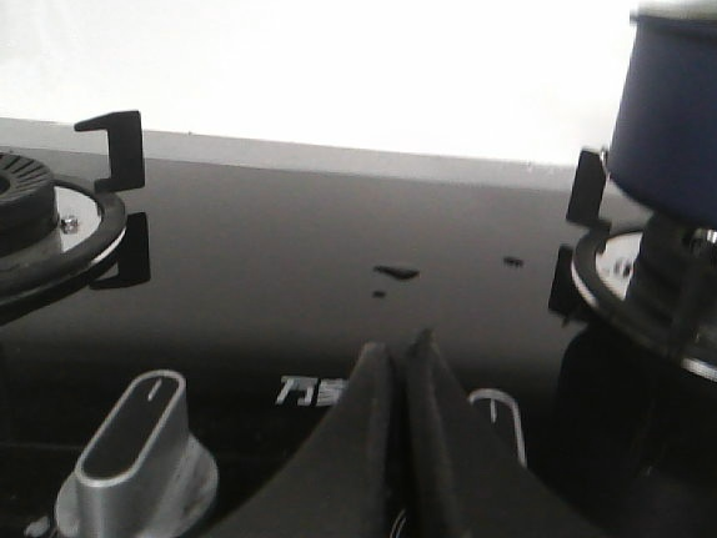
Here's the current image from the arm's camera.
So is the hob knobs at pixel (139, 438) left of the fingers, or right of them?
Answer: left
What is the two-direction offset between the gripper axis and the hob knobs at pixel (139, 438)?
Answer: left: 67 mm, down: 39 mm
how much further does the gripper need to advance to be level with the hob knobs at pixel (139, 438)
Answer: 34 mm
